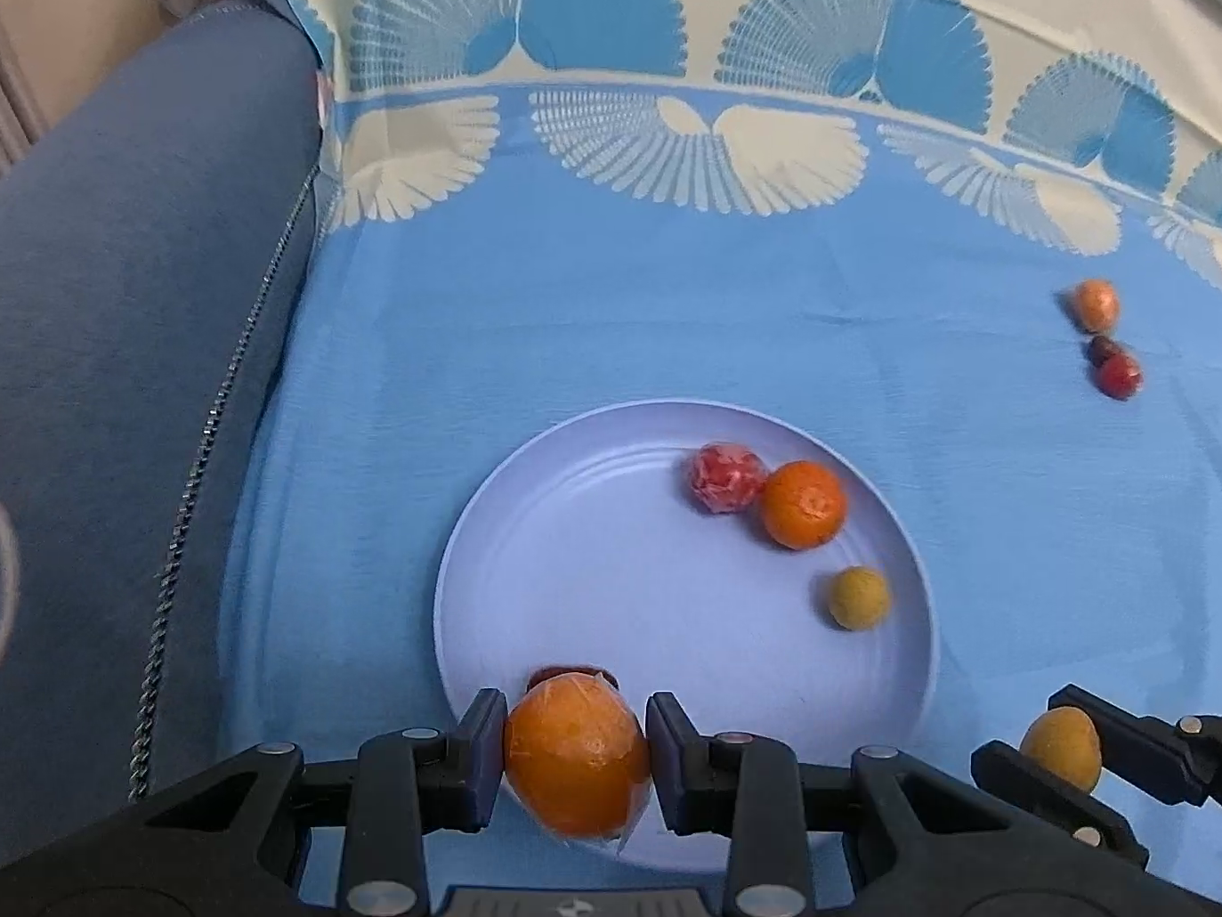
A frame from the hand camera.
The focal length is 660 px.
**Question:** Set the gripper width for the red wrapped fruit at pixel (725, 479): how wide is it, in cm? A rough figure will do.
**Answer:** Approx. 3 cm

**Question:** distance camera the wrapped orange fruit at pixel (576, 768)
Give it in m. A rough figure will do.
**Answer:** Approx. 0.13 m

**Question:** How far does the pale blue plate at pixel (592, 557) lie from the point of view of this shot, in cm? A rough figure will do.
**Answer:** Approx. 28 cm

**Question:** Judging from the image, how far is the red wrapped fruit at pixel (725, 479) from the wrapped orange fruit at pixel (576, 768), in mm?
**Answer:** Approx. 172 mm

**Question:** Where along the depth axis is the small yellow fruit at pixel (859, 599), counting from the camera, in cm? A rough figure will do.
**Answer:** Approx. 25 cm

